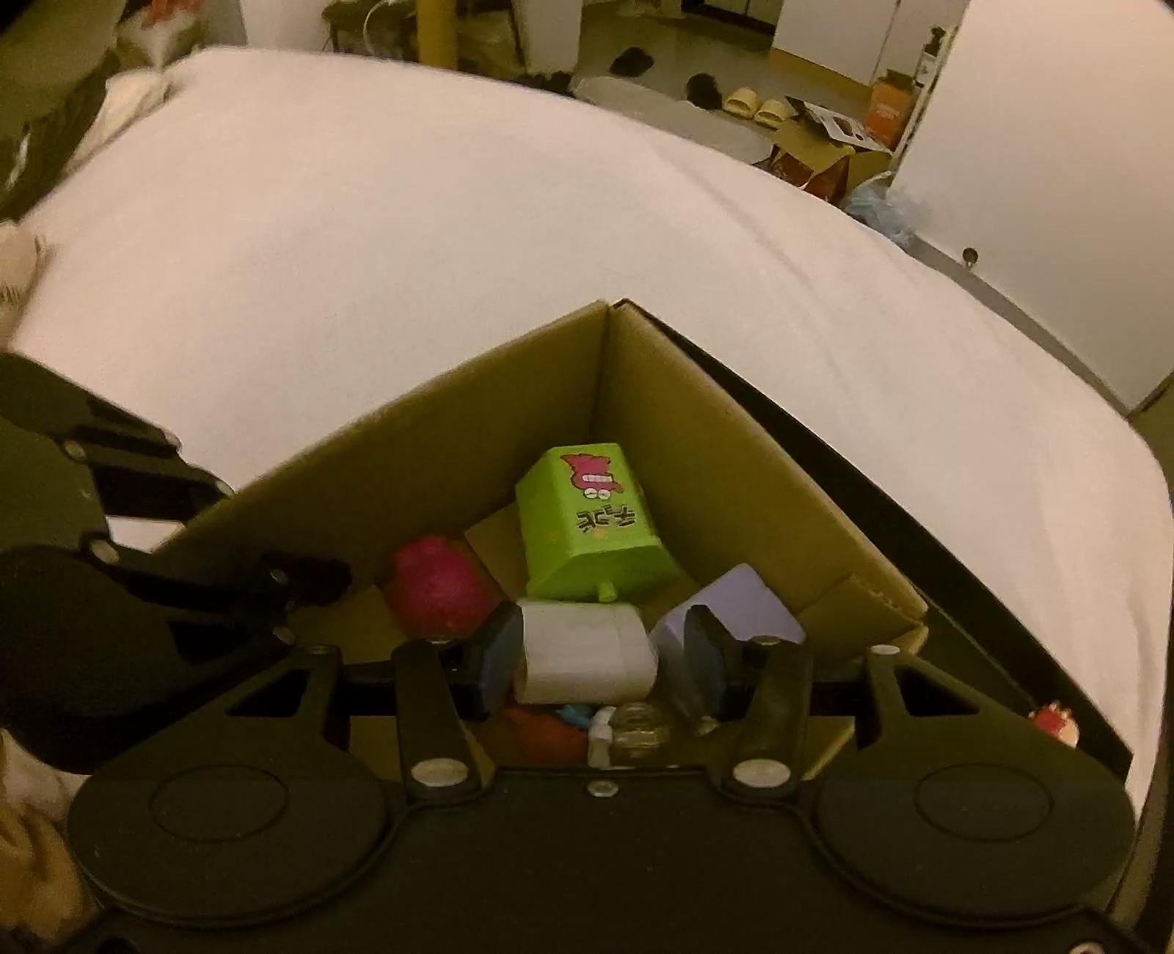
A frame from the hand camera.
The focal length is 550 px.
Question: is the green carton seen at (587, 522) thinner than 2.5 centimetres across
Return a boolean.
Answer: false

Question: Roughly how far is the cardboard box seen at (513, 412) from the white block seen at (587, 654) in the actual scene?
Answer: approx. 9.2 centimetres

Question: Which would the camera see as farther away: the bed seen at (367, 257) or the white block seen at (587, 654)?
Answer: the bed

